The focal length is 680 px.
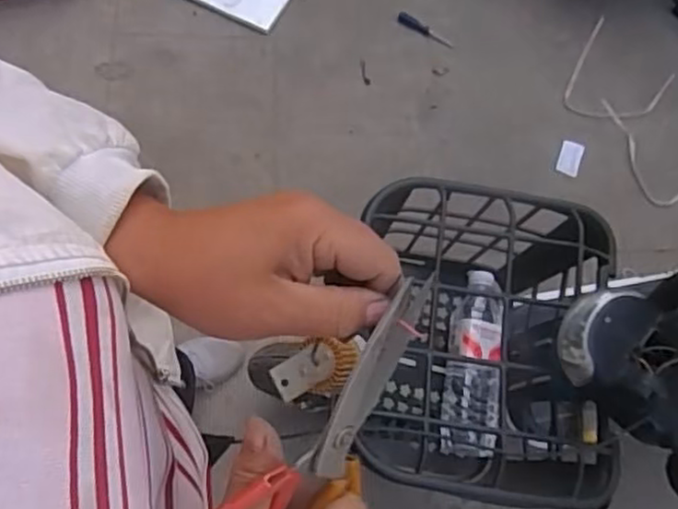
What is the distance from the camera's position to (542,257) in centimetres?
82.7

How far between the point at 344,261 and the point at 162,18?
1599 millimetres

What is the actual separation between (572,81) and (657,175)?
1.038 ft

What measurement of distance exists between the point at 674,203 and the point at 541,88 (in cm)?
43.2

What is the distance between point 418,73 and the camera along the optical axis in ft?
5.73

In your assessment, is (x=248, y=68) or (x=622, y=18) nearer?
(x=248, y=68)

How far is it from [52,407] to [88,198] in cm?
11.0

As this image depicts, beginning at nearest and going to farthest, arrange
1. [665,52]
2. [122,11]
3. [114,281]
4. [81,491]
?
[81,491]
[114,281]
[122,11]
[665,52]

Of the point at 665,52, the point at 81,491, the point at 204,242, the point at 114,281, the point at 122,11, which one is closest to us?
the point at 81,491

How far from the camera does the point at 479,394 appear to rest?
2.771 ft

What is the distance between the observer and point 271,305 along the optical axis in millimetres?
294

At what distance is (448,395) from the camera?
86.1 cm

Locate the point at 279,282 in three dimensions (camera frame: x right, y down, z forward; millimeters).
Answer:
(-26, 12, 296)

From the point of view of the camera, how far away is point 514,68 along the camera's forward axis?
1766 mm

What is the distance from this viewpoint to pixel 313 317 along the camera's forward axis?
298mm

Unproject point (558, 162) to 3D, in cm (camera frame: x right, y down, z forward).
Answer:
(53.1, -22.2, 167.9)

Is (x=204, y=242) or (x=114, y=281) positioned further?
(x=204, y=242)

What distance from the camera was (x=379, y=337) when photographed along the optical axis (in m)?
0.30

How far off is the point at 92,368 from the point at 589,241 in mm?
609

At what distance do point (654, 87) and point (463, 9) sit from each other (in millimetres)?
542

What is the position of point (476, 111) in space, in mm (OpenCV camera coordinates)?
(344, -359, 1724)

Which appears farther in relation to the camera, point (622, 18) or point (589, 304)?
point (622, 18)

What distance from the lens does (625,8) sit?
1.93 meters
